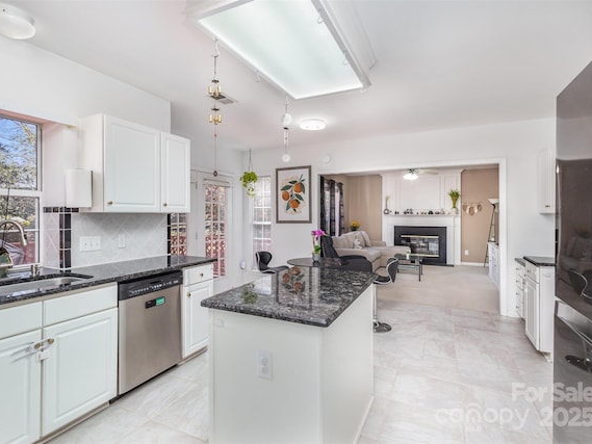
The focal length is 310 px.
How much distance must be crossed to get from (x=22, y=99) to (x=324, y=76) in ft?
7.07

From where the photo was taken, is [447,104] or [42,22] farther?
[447,104]

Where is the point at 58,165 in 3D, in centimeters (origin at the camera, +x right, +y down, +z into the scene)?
(-187, -44, 238)

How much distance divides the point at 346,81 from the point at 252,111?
5.36ft

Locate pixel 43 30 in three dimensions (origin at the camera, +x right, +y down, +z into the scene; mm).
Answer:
(-1703, -1288, 2028)

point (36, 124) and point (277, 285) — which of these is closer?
point (277, 285)

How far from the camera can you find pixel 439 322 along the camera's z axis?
12.8ft

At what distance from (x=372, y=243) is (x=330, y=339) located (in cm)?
692

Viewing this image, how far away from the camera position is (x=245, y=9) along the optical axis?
1.56 meters

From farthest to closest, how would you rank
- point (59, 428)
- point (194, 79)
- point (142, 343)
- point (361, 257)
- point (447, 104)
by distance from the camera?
point (361, 257) → point (447, 104) → point (194, 79) → point (142, 343) → point (59, 428)

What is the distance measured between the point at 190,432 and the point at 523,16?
3328 millimetres

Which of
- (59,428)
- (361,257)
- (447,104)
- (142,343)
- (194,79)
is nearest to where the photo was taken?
(59,428)

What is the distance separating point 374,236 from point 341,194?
70.5 inches

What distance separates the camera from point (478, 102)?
11.3 ft

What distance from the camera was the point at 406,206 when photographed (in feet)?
29.2

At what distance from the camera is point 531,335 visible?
3148mm

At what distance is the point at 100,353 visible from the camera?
2035mm

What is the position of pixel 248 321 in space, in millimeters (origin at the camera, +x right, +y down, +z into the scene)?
(-231, 477, 1475)

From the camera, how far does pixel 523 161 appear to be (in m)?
4.14

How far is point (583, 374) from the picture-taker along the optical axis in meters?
1.15

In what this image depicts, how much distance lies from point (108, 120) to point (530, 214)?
487cm

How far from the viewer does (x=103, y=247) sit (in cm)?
266
